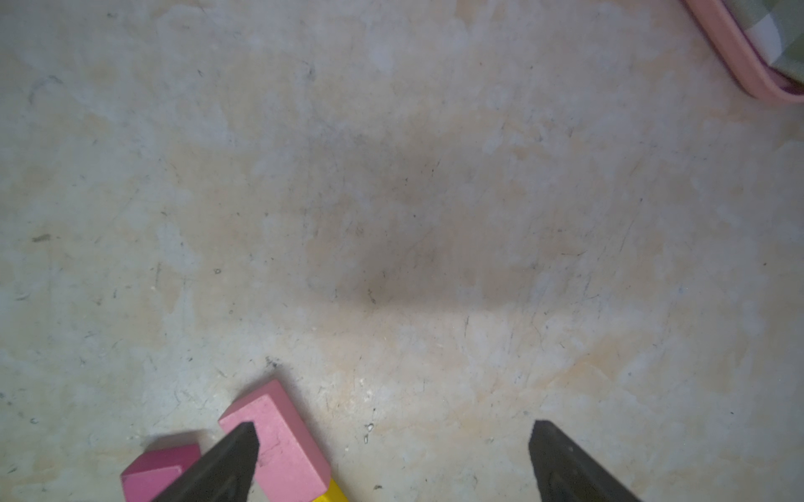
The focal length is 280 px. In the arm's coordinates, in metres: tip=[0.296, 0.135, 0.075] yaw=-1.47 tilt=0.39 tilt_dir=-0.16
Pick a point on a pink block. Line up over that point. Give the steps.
Pink block: at (287, 452)
Spot straight below the gripper: (387, 350)
Error right in the image ≈ -0.050 m
Error up in the image ≈ -0.042 m
Image right, in the arm's axes = (cos(yaw), sin(yaw)) = (cos(-1.47), sin(-1.47)) = (0.101, -0.995)
Image up, in the arm's axes = (-sin(yaw), cos(yaw)) = (0.995, 0.101)
Move = error right × image right + error up × image up = -0.050 × (0.101, -0.995) + (-0.042) × (0.995, 0.101) = (-0.047, 0.046) m
Target = tip + move = (0.296, 0.135) + (-0.047, 0.046) = (0.249, 0.181) m
Length of the move = √((-0.047)² + 0.046²) = 0.066 m
Already lined up (within 0.02 m)? 0.066 ≥ 0.02, so no
